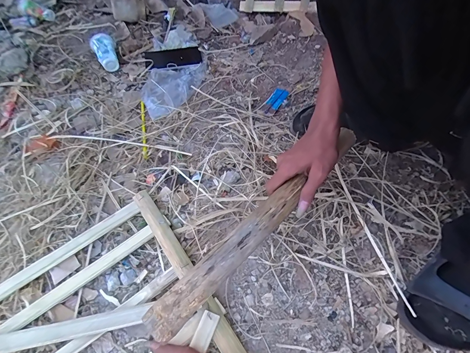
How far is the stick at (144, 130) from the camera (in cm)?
62.7
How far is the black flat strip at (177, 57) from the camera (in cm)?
76.8
